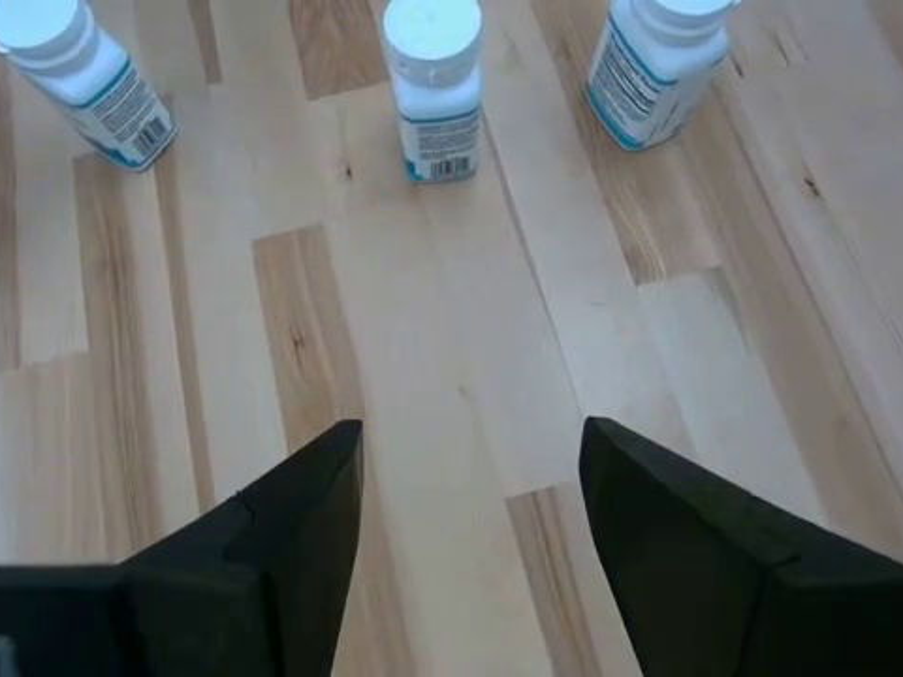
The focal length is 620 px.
If crop_x is updated from the small bottle seen at column 53, row 40's center x to the cap seen at column 412, row 29's center x, does the crop move toward the left or right?
[1] right [2] left
[1]

From the camera's view, can you rule out the cap seen at column 412, row 29 being to the right of the small bottle seen at column 53, row 40?
[1] yes [2] no
[2]

